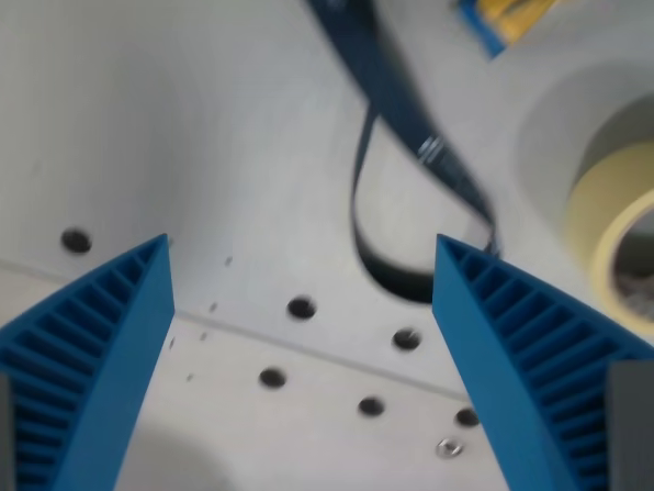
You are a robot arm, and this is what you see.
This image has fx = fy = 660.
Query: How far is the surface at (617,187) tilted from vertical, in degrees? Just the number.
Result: 3
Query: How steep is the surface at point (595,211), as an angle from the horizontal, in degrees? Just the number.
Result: 89
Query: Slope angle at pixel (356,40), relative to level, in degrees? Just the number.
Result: 11
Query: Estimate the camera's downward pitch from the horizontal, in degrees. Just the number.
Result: 61
